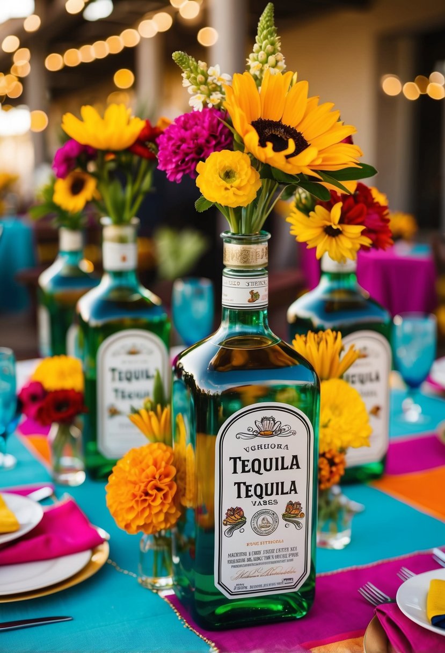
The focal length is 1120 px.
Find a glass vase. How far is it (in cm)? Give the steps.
Pixel: (66, 454)
Opposite edges: (62, 423), (70, 485)
Span in pixels = √((70 - 62)² + (485 - 423)²) = 63 px
True span ≈ 6.5 cm
Distance from the camera = focal length × true span / span in pixels = 1120 × 6.5 / 63 = 115.6 cm
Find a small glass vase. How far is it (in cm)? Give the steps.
Pixel: (335, 519)
Opposite edges: (333, 548), (338, 485)
Span in pixels = √((338 - 333)² + (548 - 485)²) = 63 px
True span ≈ 5.7 cm
Distance from the camera = focal length × true span / span in pixels = 1120 × 5.7 / 63 = 101.3 cm
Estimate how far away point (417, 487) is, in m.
1.14
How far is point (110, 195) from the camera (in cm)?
114.3
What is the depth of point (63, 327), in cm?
144.7
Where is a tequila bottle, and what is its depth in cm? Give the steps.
Pixel: (244, 460)
Opposite edges: (244, 235), (247, 623)
Span in pixels = √((247 - 244)² + (623 - 235)²) = 388 px
True span ≈ 30.2 cm
Distance from the camera = focal length × true span / span in pixels = 1120 × 30.2 / 388 = 87.2 cm
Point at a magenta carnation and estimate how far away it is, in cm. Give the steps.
Pixel: (191, 142)
Opposite edges: (159, 169), (224, 115)
Span in pixels = √((224 - 159)² + (169 - 115)²) = 85 px
True span ≈ 6.5 cm
Distance from the camera = focal length × true span / span in pixels = 1120 × 6.5 / 85 = 85.6 cm
